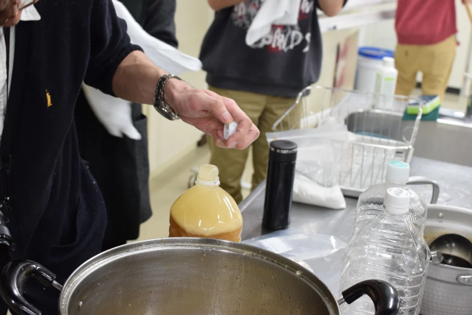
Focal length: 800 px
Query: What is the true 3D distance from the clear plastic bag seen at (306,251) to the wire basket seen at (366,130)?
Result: 0.88 metres
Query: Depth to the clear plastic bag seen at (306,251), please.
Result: 1.70 metres
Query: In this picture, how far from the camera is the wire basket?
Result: 2.49 metres
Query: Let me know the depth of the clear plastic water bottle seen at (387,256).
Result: 1.49 metres
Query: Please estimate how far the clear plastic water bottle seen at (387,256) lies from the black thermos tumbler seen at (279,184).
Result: 0.36 metres
